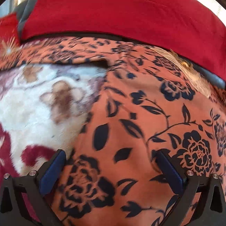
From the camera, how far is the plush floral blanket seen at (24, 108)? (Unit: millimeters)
Approximately 122 mm
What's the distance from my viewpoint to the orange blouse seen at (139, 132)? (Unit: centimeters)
Approximately 12.9 cm
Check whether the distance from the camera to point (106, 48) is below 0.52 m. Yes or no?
Yes
